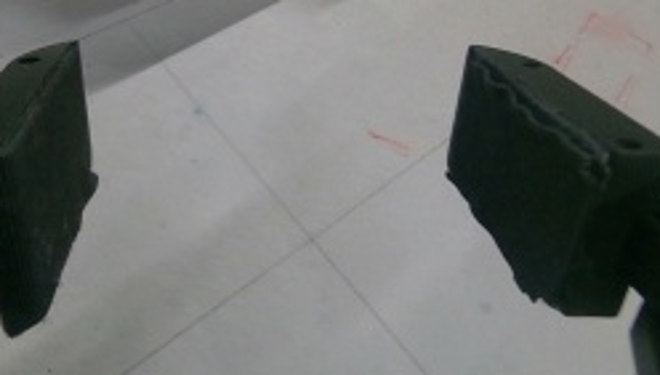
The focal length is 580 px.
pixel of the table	[419, 352]
